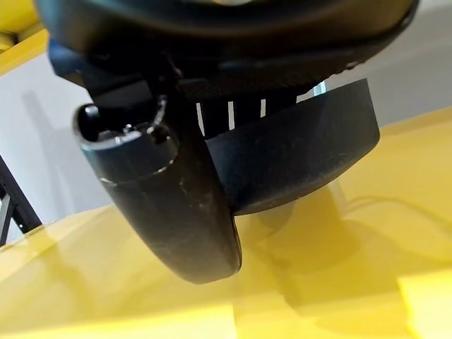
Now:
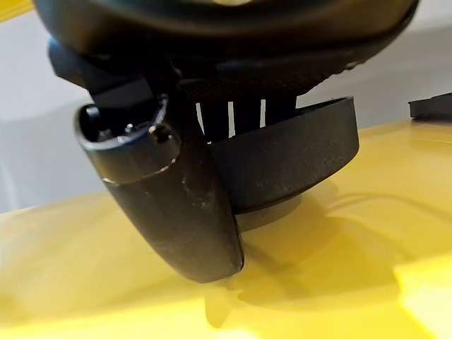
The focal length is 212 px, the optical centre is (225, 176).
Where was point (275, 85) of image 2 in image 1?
on the gripper
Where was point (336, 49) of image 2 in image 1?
on the gripper
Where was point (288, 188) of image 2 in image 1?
on the gripper
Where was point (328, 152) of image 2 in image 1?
moved
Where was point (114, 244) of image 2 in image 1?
hidden
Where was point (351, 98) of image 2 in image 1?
moved
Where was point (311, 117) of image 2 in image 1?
moved
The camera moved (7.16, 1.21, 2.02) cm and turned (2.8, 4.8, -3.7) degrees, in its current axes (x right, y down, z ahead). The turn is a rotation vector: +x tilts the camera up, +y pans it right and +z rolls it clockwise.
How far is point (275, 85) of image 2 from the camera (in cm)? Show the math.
Match in image 1: it moves with the camera, so can't triangulate
Estimated depth ≈ 6.8 cm
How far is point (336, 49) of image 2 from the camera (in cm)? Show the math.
Match in image 1: it moves with the camera, so can't triangulate
Estimated depth ≈ 5.1 cm
